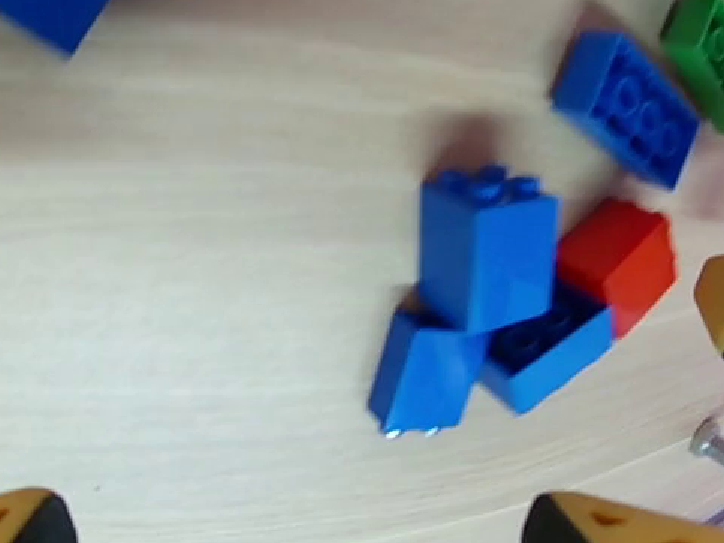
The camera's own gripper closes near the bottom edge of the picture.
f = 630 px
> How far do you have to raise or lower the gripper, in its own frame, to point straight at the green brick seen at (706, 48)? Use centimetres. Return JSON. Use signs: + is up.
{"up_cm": 5.3}
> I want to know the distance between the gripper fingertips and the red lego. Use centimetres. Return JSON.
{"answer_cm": 16.2}
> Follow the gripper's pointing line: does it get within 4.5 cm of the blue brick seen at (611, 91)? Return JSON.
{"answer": false}
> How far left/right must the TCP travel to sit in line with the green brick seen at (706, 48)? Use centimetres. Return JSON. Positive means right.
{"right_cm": 16.6}
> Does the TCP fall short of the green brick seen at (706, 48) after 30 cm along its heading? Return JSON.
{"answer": false}
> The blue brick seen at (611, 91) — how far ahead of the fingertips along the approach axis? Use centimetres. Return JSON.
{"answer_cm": 12.7}
